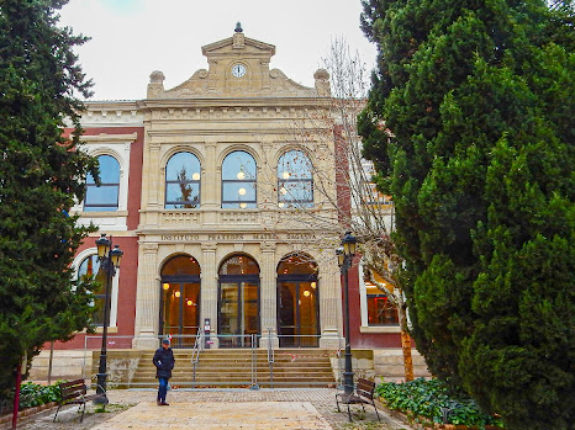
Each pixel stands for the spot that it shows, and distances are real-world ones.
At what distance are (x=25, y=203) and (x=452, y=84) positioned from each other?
8315mm

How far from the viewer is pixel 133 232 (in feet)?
72.4

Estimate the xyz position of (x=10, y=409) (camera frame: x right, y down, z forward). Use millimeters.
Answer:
(-5547, 3901, 10528)

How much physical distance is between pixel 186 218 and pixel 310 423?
13.0 m

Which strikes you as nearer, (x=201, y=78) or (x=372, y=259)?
(x=372, y=259)

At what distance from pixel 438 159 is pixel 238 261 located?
16795mm

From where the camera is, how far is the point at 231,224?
2223 centimetres

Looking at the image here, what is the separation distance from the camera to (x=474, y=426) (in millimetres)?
9414

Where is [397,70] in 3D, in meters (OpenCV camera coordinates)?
(1.63, -2.15, 7.98)

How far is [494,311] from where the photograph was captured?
6.01 m

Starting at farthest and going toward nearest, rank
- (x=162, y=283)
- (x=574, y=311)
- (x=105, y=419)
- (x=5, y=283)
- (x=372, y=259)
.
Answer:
(x=162, y=283)
(x=372, y=259)
(x=105, y=419)
(x=5, y=283)
(x=574, y=311)

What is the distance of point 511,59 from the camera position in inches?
256

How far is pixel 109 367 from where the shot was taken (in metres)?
17.9

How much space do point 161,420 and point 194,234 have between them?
37.8ft

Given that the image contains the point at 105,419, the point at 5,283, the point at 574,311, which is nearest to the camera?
the point at 574,311

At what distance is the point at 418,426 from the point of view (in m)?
10.2

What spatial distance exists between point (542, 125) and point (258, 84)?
60.7ft

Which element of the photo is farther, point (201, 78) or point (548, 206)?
point (201, 78)

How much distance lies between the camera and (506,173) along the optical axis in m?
5.94

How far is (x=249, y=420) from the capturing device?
11.1 meters

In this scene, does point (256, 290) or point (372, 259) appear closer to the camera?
point (372, 259)

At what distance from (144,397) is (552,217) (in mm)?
12942

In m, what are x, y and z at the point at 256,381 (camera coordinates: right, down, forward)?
(-1.05, 5.41, 17.67)
